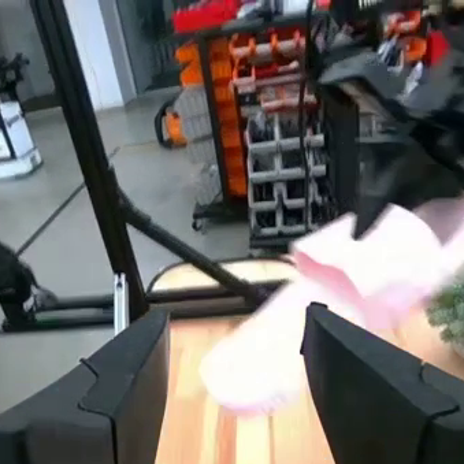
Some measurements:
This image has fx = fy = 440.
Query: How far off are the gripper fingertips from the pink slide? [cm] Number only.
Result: 23.4
